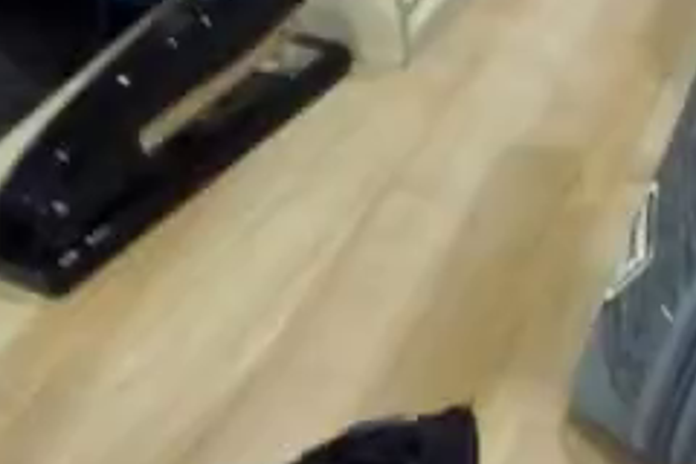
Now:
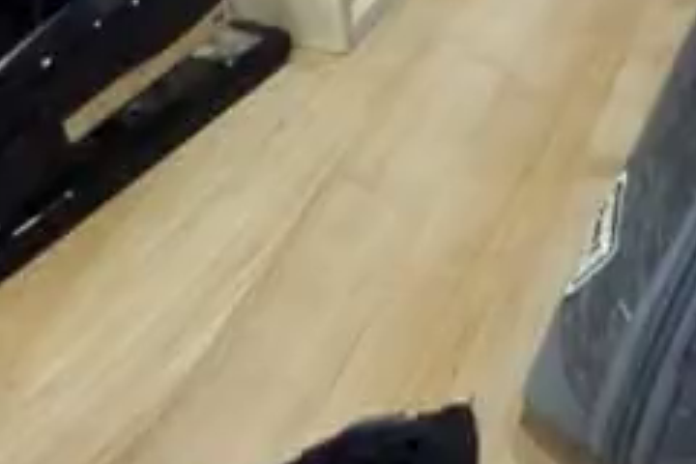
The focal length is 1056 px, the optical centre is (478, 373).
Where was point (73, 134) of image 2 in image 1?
[147, 145]
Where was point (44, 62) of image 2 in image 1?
[121, 78]
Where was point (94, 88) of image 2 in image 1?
[167, 102]
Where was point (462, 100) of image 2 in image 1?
[513, 110]
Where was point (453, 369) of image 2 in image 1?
[502, 368]
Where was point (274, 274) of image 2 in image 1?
[333, 276]
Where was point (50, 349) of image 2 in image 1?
[126, 346]
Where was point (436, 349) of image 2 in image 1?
[486, 348]
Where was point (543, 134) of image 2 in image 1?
[591, 143]
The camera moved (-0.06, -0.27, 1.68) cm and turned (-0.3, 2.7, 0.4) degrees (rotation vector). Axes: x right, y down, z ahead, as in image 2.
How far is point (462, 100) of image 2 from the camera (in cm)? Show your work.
Match in image 1: (513, 110)
Lens distortion: small
With the camera's turn undone = (513, 110) rotated by (0.3, -2.7, -0.4) degrees = (461, 104)
Disparity in y = 104 − 100 = 4 px, too small to triangulate
Estimated depth ≈ 43.8 cm
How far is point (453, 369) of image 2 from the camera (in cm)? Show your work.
Match in image 1: (502, 368)
Lens distortion: small
With the camera's turn undone = (502, 368) rotated by (0.3, -2.7, -0.4) degrees = (452, 362)
Disparity in y = 362 − 369 = -7 px, too small to triangulate
Estimated depth ≈ 32.7 cm
